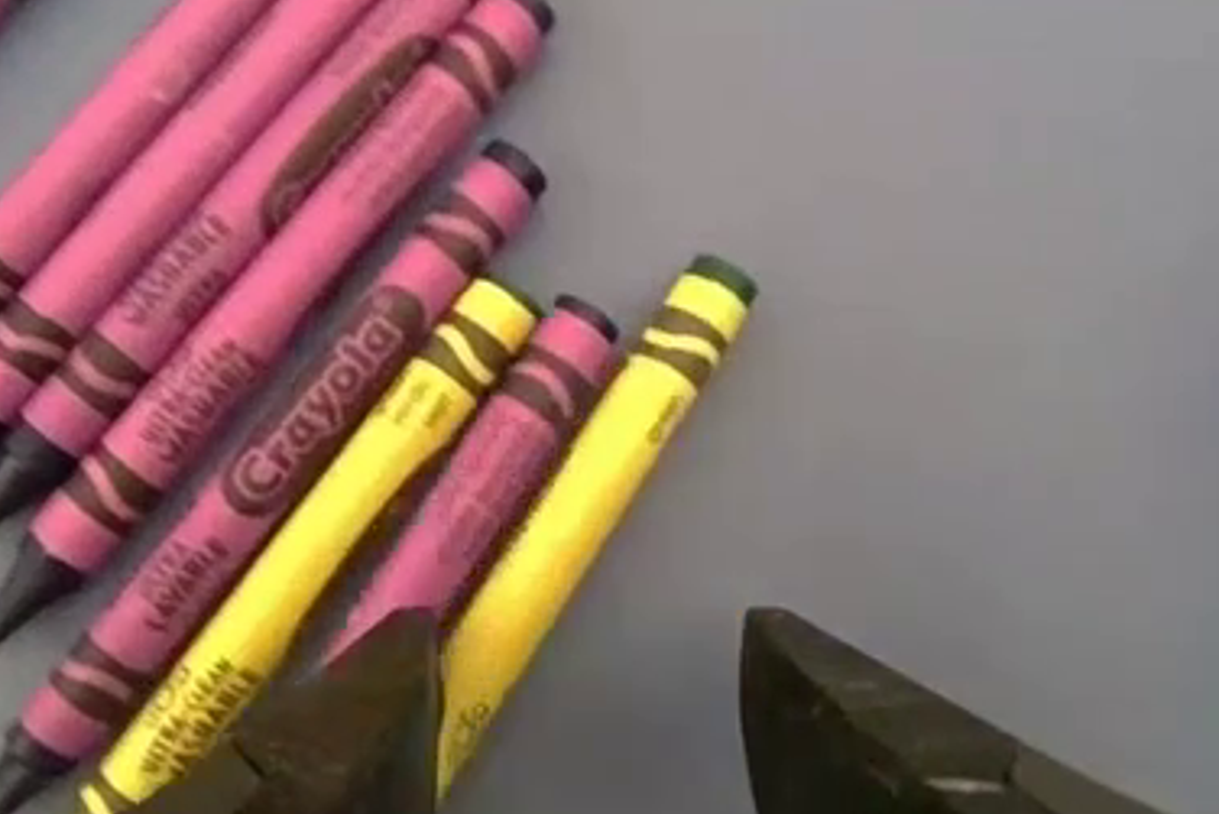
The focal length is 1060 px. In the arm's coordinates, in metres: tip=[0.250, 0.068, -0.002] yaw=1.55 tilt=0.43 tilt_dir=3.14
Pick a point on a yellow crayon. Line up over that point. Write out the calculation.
Yellow crayon: at (581, 504)
Spot straight below the gripper: (594, 658)
Gap right in the image ≈ -0.001 m
Gap up in the image ≈ 0.016 m
Image right, in the arm's axes = (cos(yaw), sin(yaw)) = (cos(1.55), sin(1.55)) = (0.021, 1.000)
Image up, in the arm's axes = (-sin(yaw), cos(yaw)) = (-1.000, 0.021)
Move = gap right × image right + gap up × image up = -0.001 × (0.021, 1.000) + 0.016 × (-1.000, 0.021) = (-0.016, -0.001) m
Target = tip + move = (0.250, 0.068) + (-0.016, -0.001) = (0.234, 0.067) m
Distance to move = √((-0.016)² + (-0.001)²) = 0.016 m
Lined up before moving (within 0.02 m)? 0.016 < 0.02, so yes
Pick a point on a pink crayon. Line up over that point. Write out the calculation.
Pink crayon: at (452, 536)
Spot straight below the gripper: (594, 658)
Gap right in the image ≈ -0.015 m
Gap up in the image ≈ 0.013 m
Image right, in the arm's axes = (cos(yaw), sin(yaw)) = (cos(1.55), sin(1.55)) = (0.021, 1.000)
Image up, in the arm's axes = (-sin(yaw), cos(yaw)) = (-1.000, 0.021)
Move = gap right × image right + gap up × image up = -0.015 × (0.021, 1.000) + 0.013 × (-1.000, 0.021) = (-0.013, -0.015) m
Target = tip + move = (0.250, 0.068) + (-0.013, -0.015) = (0.237, 0.053) m
Distance to move = √((-0.013)² + (-0.015)²) = 0.01985 m
Lined up before moving (within 0.02 m)? 0.01985 < 0.02, so yes
